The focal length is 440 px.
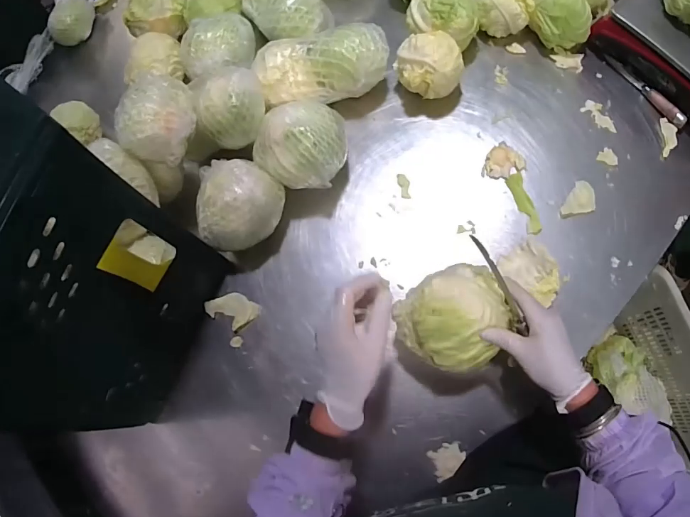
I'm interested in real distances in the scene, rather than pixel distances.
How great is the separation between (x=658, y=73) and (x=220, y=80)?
0.702 m

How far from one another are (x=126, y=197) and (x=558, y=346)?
0.510 m

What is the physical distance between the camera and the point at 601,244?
0.549 metres

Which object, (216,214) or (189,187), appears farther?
(189,187)

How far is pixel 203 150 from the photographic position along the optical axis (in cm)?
66.3

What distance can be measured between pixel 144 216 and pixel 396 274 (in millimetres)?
335

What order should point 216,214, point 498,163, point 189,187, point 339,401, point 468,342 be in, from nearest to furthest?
point 339,401 < point 468,342 < point 216,214 < point 498,163 < point 189,187

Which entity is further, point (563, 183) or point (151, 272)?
point (563, 183)

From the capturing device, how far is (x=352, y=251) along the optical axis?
0.615 meters

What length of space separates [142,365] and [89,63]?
710 millimetres

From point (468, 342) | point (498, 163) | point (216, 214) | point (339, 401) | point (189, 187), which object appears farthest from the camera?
point (189, 187)

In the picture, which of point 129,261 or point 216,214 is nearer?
point 129,261

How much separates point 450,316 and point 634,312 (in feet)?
2.419

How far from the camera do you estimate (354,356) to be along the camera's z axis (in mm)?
410

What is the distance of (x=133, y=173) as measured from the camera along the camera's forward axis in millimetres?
512

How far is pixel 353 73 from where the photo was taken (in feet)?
1.900

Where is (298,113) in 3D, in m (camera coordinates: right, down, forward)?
(-0.062, -0.183, 0.535)

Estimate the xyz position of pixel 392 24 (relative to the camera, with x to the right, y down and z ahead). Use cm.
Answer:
(8.5, -46.2, 77.4)

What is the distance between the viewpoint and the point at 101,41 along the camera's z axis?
83.0 cm

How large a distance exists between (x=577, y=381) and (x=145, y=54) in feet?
2.535

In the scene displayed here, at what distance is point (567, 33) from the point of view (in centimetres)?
57.6

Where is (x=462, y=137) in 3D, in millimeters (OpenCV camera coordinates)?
(175, -181, 621)

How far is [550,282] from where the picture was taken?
1.750 feet
